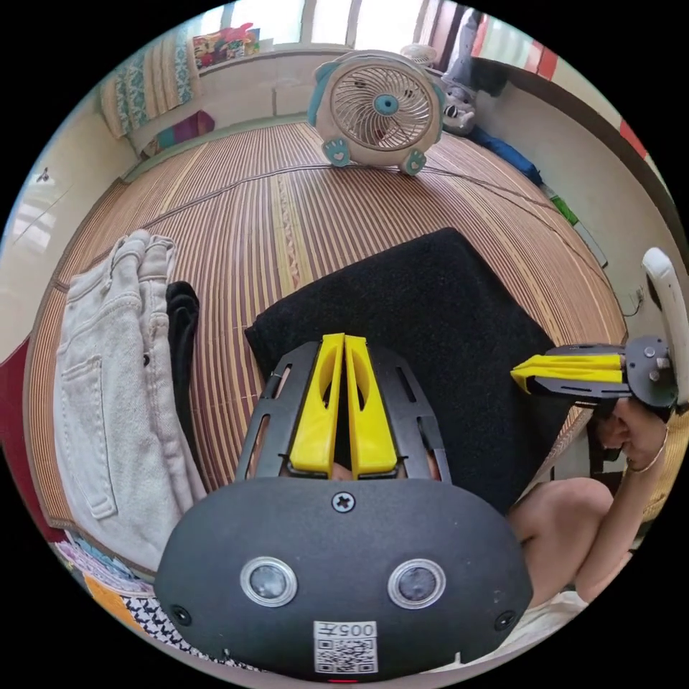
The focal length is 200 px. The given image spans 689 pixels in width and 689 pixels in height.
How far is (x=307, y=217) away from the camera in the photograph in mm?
307

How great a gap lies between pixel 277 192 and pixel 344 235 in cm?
20.4

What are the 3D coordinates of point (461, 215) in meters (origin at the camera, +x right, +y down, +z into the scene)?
(0.264, -0.311, 0.362)

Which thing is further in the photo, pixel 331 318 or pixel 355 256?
pixel 355 256

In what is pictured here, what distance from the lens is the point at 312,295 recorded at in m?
0.223

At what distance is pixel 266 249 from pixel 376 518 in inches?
13.18

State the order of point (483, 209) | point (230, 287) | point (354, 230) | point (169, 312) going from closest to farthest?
point (169, 312), point (230, 287), point (354, 230), point (483, 209)

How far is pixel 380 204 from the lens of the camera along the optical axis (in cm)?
33.9

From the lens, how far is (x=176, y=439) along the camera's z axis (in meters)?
0.123

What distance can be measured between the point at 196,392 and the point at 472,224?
0.601 meters

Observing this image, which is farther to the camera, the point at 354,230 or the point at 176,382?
the point at 354,230

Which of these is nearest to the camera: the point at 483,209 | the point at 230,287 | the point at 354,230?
the point at 230,287

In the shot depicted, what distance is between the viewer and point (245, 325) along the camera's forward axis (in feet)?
0.769

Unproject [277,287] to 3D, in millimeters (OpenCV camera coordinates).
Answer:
(-94, -85, 255)

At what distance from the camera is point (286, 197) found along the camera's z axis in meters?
0.327

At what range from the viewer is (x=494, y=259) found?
12.80 inches

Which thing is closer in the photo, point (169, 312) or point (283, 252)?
point (169, 312)

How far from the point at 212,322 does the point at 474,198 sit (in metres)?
0.693

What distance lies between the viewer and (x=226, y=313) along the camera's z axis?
23.7 cm

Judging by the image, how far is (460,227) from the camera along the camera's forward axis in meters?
0.349

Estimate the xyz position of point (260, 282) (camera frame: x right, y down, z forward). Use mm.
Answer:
(-120, -94, 256)

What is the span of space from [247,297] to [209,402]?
5.62 inches

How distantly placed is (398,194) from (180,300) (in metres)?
0.461
